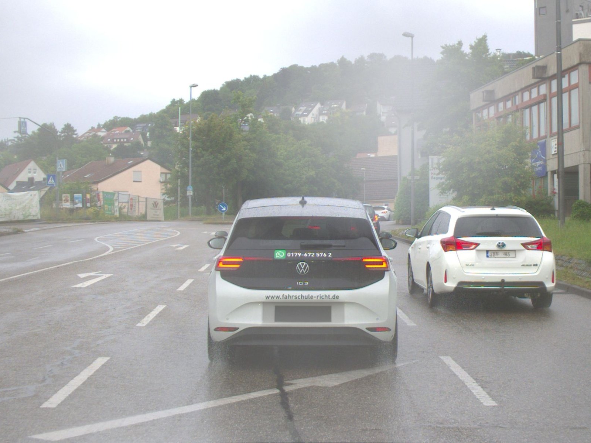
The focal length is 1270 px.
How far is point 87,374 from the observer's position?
440 inches

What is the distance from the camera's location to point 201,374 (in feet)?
36.1

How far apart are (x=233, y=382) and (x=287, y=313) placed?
742 millimetres

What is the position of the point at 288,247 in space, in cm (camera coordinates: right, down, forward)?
(-6, 22, 1089)

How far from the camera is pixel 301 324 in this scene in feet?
35.3

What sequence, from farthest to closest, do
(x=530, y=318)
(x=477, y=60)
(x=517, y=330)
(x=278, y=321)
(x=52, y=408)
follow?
(x=477, y=60)
(x=530, y=318)
(x=517, y=330)
(x=278, y=321)
(x=52, y=408)

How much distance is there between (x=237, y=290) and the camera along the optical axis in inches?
431

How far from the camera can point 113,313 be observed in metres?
16.6

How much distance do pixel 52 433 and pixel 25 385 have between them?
84.3 inches

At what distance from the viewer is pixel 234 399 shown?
35.8 ft

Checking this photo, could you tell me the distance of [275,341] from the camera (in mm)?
10830

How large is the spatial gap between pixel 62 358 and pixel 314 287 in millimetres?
2862

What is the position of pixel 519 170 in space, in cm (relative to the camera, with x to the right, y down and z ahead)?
(711, -161, 4014)

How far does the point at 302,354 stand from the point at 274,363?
25.1 inches

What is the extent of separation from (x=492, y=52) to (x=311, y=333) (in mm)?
60026

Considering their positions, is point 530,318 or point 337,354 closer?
point 337,354

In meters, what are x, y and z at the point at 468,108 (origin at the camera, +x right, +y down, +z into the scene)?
(9.22, -5.98, 67.26)

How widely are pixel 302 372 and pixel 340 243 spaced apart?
1166 millimetres

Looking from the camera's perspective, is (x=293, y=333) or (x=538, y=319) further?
(x=538, y=319)

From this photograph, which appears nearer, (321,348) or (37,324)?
(321,348)

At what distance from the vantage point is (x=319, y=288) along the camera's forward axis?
1087 cm

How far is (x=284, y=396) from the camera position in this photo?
1022cm

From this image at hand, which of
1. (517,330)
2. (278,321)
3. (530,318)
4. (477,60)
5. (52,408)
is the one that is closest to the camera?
(52,408)
